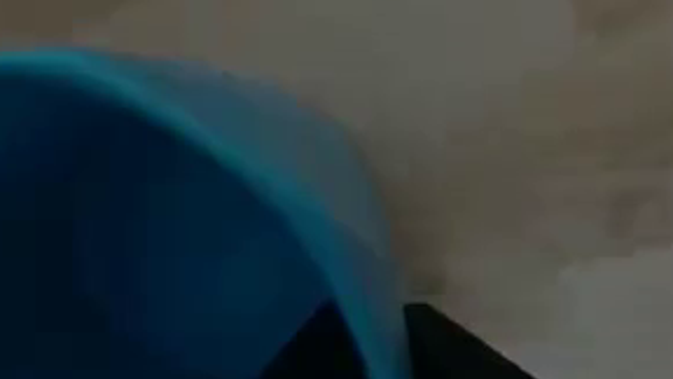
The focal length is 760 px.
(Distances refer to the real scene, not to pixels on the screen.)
<question>What is the distance between the spot at pixel [557, 366] and the spot at pixel [524, 61], measured point to point? Reply in plain English.</question>
<answer>Somewhere around 6.5 centimetres.</answer>
<question>Could you estimate how far the spot at pixel [241, 12] is from the camera? Reply in plain English.</question>
<answer>Maybe 16.7 centimetres.</answer>
<question>Compute the depth of the spot at pixel [557, 366] in camera coordinates. Reply in plain English.</question>
<answer>Estimated at 16.4 centimetres.</answer>
<question>Could you estimate how far the spot at pixel [634, 22] is from the camera? Reply in plain English.</question>
<answer>About 14.5 centimetres from the camera.</answer>
<question>Tell me how far it is between the spot at pixel [494, 99] and the spot at pixel [634, 22]. Reply in plain English.</question>
<answer>2.9 centimetres or so.</answer>
<question>how far apart the spot at pixel [272, 54] and the spot at pixel [241, 12]
Reply in plain English.</question>
<answer>Best guess: 1.2 centimetres.</answer>
